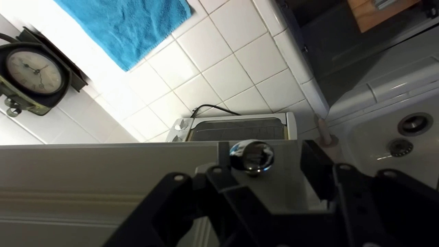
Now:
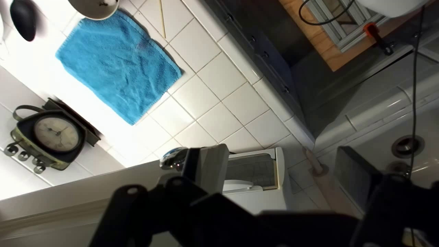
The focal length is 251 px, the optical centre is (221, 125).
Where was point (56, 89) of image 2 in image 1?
[33, 16]
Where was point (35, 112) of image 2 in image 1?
[7, 42]
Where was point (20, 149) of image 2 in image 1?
out of view
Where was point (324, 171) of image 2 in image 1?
[333, 142]
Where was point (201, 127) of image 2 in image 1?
[206, 81]
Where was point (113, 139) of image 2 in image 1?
[102, 85]
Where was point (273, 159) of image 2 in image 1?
[284, 124]
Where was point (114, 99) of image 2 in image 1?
[106, 37]
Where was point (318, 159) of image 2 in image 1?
[329, 128]
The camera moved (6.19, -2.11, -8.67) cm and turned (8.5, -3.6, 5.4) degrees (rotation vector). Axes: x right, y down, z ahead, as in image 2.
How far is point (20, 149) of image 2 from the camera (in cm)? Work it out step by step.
In image 1: out of view, so can't triangulate
Depth ≈ 70.7 cm
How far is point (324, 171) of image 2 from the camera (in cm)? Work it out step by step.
In image 1: (333, 142)
Lens distortion: small
Without the rotation = (333, 142) rotated by (-8.5, 3.6, -5.4) degrees = (358, 169)
Parallax in x = 358 - 324 = 34 px
Pixels from centre = 358 - 221 = 137 px
Depth = (focal length × move right - pixels from centre × move ahead) / parallax = (251 × 6.19 - 137 × (-8.67)) / 34 = (1553.69 - (-1187.79)) / 34 = 2741.48 / 34 = 80.6 cm
